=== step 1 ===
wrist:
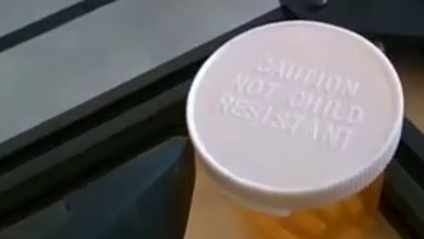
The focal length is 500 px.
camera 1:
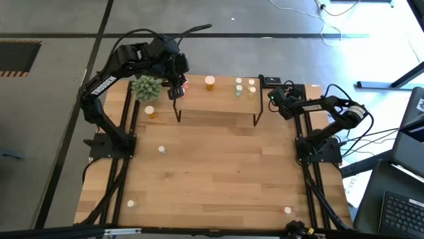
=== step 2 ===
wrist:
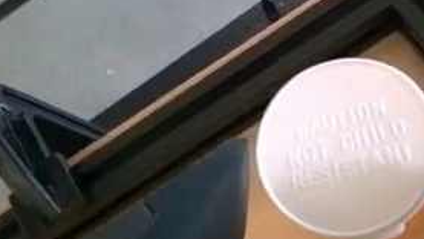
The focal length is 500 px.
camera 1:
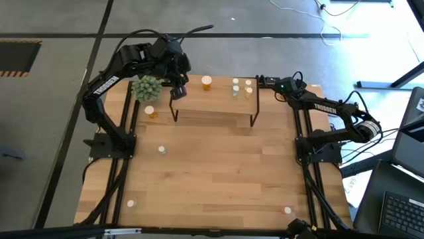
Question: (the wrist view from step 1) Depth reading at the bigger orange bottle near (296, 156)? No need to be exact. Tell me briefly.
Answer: Estimated at 9cm.

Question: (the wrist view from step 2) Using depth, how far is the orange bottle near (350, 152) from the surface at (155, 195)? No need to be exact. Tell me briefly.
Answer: Looks like 6cm.

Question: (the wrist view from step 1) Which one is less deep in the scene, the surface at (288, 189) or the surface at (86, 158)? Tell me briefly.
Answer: The surface at (288, 189) is nearer the lens.

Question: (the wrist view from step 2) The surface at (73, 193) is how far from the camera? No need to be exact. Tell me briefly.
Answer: Depth: 20cm.

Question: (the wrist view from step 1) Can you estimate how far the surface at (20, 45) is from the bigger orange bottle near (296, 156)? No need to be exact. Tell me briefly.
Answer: Best guess: 144cm.

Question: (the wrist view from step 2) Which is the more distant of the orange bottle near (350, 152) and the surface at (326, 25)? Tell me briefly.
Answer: That's the surface at (326, 25).

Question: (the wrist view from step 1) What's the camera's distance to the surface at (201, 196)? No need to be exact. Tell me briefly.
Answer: Estimated at 17cm.

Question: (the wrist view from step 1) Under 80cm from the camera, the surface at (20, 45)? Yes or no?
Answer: no

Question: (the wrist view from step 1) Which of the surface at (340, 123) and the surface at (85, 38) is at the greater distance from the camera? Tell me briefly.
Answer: The surface at (85, 38) is further.

